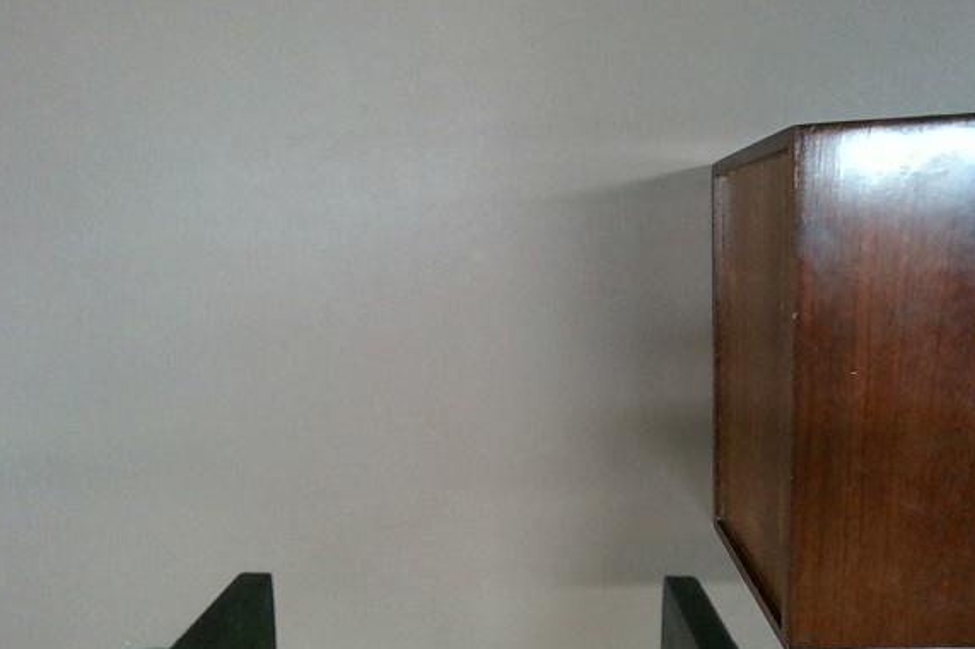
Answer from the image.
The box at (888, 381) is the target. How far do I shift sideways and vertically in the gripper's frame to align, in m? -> It's 0.247 m right and 0.028 m up.
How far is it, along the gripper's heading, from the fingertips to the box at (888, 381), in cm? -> Something like 25.0 cm.
